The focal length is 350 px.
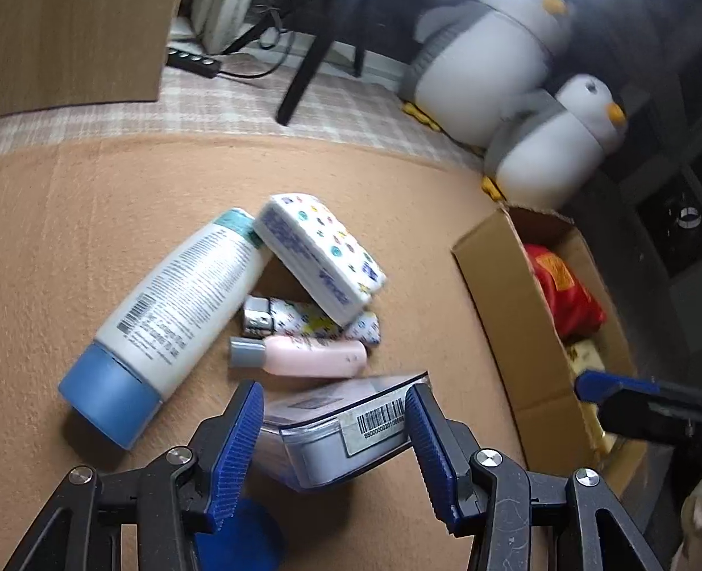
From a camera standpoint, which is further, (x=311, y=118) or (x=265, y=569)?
(x=311, y=118)

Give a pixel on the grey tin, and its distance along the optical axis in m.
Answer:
(344,432), 0.107 m

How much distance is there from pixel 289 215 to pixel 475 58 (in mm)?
332

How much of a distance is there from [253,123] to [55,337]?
8.73 inches

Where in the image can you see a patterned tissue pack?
(322, 256)

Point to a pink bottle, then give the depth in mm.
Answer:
(304,355), 170 mm

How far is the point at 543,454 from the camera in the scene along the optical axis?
0.699 ft

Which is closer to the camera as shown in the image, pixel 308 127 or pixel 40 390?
pixel 40 390

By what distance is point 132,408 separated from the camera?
115 mm

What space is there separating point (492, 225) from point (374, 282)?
12.4cm

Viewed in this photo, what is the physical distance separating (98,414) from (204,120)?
0.758ft

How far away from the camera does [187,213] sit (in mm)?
196

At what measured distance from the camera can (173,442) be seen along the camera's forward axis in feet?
0.448

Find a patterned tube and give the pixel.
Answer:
(310, 324)

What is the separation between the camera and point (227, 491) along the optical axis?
0.233 ft

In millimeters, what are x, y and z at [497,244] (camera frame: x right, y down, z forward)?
(112, -32, 251)

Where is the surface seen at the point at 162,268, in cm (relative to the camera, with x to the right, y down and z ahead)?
(-9.0, -0.9, 15.1)

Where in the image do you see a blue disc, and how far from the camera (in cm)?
(236, 551), 11.4 cm

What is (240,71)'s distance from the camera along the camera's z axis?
0.292m

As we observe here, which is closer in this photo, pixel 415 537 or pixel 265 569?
pixel 265 569

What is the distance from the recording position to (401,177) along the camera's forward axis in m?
0.315

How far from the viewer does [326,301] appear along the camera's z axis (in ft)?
0.585
